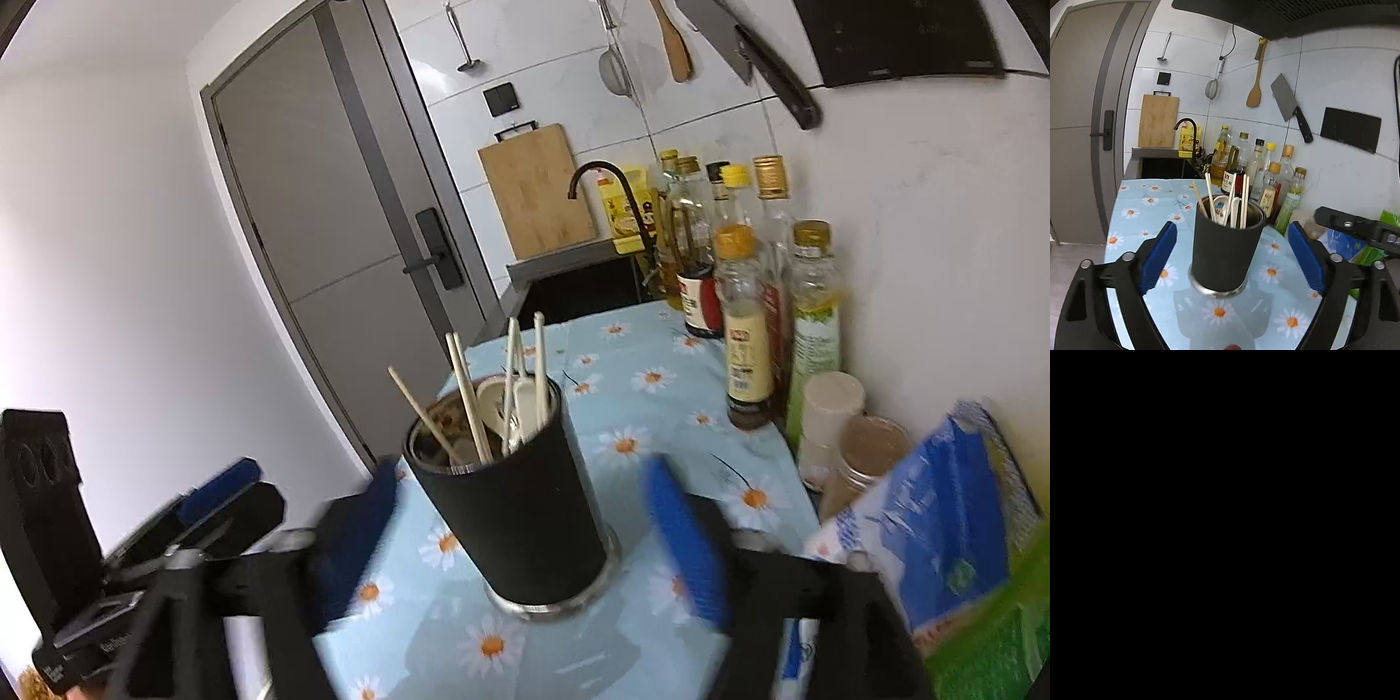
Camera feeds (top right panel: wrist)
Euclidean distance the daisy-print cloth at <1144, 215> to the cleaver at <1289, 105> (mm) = 577
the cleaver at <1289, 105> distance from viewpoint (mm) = 493
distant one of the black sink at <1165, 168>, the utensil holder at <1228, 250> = black sink
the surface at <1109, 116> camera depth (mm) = 883
